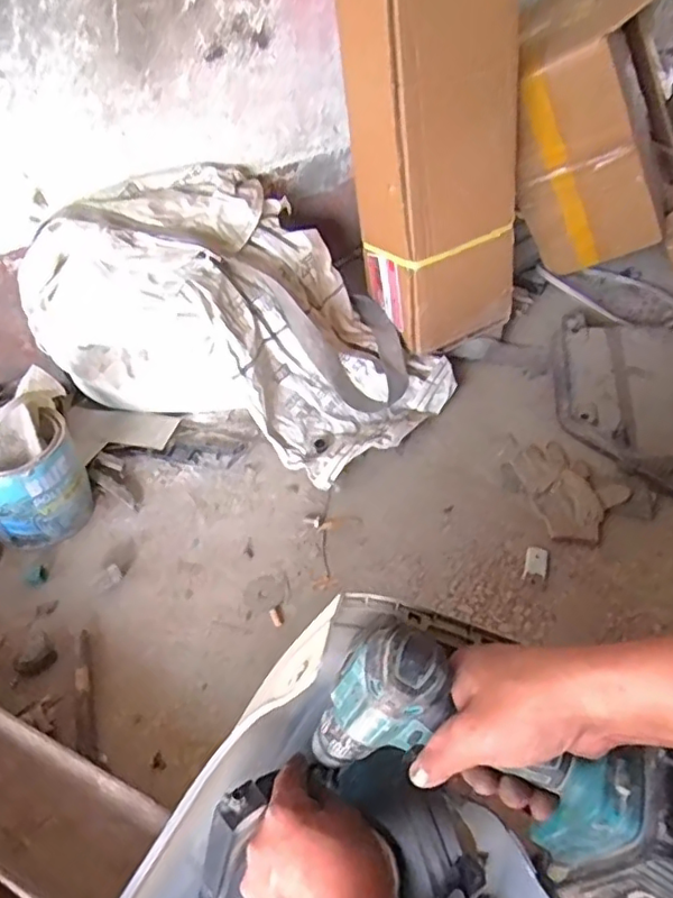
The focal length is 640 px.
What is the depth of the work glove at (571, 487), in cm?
105.2
